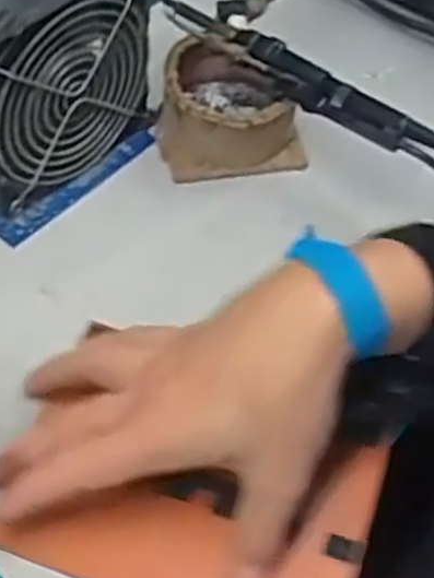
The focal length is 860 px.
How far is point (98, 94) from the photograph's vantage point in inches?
19.78

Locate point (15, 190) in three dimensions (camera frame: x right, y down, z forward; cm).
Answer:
(-11.6, -5.7, 50.1)

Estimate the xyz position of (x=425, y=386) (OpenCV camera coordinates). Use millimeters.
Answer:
(96, 45, 396)

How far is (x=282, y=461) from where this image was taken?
359 mm

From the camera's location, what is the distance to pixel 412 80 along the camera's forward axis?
612mm

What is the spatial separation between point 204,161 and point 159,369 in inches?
7.56

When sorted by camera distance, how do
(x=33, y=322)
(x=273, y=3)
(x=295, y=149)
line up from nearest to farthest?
(x=33, y=322) < (x=295, y=149) < (x=273, y=3)

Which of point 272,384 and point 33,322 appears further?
point 33,322

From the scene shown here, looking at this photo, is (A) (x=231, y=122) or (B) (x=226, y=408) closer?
(B) (x=226, y=408)

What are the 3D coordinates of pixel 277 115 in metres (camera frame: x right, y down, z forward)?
(0.036, -0.103, 0.520)

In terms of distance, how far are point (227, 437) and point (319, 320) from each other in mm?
62

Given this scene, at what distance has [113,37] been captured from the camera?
0.48 meters

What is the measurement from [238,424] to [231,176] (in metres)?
0.23

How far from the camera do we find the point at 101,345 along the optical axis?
1.405ft

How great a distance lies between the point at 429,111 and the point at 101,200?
0.25 metres

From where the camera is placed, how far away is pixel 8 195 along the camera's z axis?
1.647 feet

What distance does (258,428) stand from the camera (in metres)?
0.35

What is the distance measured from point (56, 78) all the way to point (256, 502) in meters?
0.25

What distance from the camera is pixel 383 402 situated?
40.1cm

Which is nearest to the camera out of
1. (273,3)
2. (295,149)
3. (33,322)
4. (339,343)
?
(339,343)

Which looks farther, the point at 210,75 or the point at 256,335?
the point at 210,75

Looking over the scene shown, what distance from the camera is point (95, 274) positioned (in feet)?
1.61

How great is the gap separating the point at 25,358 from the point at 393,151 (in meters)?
0.23
